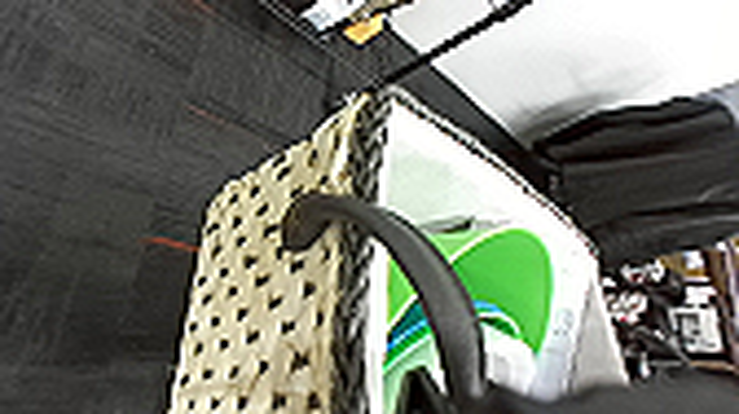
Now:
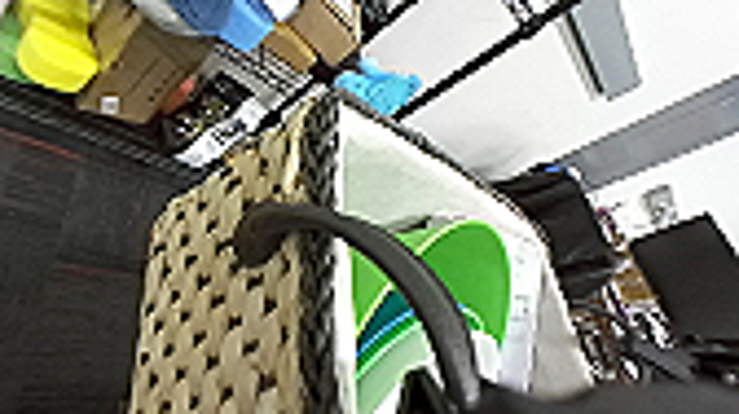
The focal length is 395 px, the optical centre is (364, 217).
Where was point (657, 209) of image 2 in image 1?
out of view
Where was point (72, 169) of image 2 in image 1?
[201, 18]
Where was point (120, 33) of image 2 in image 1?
out of view
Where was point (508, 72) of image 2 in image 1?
out of view
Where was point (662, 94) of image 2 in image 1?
out of view
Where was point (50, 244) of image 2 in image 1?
[182, 85]
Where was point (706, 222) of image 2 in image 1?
out of view
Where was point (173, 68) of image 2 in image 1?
out of view
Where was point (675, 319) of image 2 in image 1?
out of view
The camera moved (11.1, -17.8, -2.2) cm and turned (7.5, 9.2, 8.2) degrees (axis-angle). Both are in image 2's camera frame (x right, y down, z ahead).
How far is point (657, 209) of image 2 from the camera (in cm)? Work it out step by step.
Same point in image 1: out of view, so can't triangulate
Depth by eye: about 245.3 cm
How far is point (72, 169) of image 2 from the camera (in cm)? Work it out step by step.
Same point in image 1: (201, 18)
Lens distortion: small
Corrected for the turn = (201, 18) rotated by (-7.5, -9.2, -8.2) degrees = (107, 95)
Parallax in y = 95 - 169 = -74 px
Pixels from centre = 95 - 217 = -122 px
Depth = (focal length * move down - pixels from centre * move ahead) / parallax = (395 * (-17.8) - (-122) * (-2.2)) / (-74) = (-7031 - 268.4) / (-74) = -7299.4 / (-74) = 98.6 cm
